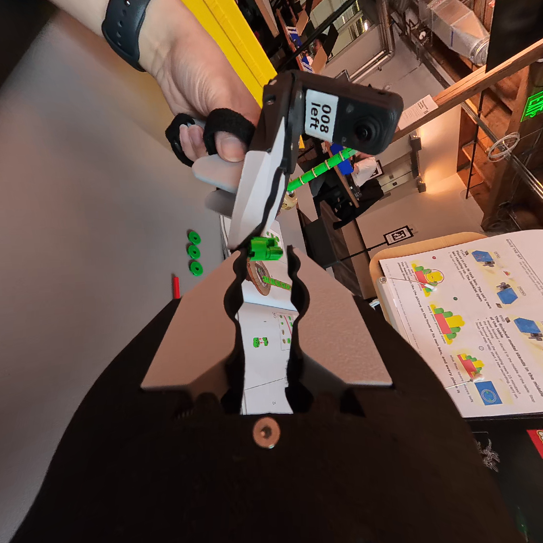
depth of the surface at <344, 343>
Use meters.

Approx. 0.075 m

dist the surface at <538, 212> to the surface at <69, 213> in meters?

Approx. 7.224 m

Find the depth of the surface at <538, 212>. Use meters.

Approx. 4.680 m

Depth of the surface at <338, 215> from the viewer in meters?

Approx. 3.185 m

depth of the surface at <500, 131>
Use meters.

Approx. 4.102 m

